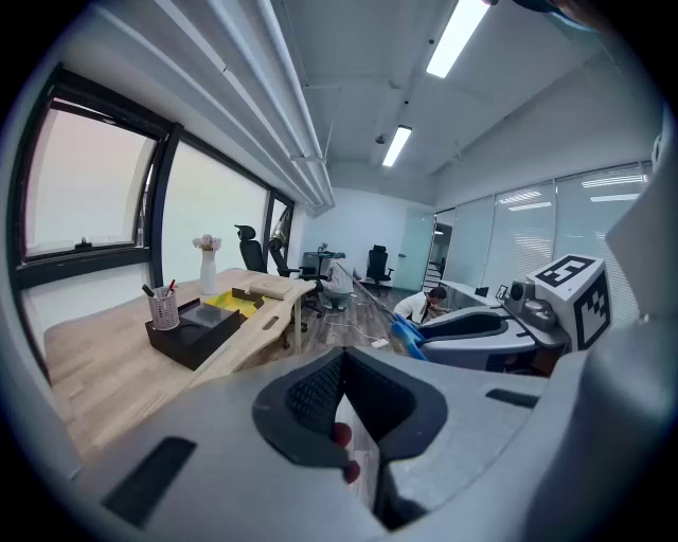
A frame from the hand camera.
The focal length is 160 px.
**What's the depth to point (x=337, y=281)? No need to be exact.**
2.6 metres

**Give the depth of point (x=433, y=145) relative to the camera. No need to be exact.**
2.5 metres

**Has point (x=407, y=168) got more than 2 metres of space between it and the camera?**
yes

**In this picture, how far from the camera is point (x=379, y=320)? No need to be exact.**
2.5 metres

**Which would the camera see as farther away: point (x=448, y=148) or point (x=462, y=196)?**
point (x=462, y=196)

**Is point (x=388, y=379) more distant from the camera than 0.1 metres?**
no

